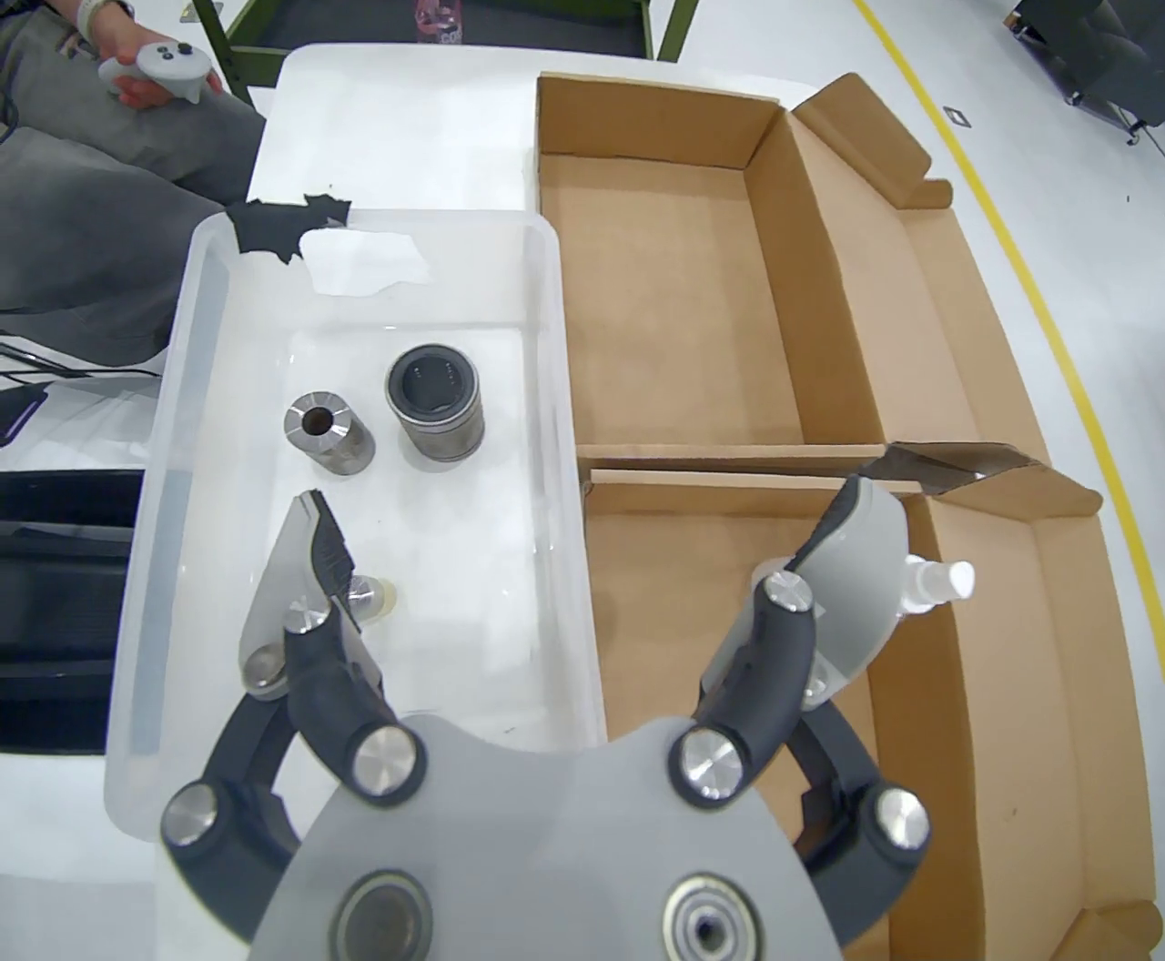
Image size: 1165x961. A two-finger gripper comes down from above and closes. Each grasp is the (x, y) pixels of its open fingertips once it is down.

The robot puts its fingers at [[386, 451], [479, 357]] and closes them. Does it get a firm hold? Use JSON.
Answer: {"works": true}

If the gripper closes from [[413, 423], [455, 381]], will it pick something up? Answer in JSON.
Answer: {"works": false, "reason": "too_narrow"}

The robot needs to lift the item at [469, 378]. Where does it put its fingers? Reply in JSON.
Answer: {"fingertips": [[381, 425], [496, 386]]}

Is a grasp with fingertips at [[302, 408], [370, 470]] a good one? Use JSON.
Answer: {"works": false, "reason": "blocked"}

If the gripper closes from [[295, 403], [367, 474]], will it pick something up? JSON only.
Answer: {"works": false, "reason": "blocked"}

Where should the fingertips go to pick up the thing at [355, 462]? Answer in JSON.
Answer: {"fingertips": [[321, 484], [349, 394]]}

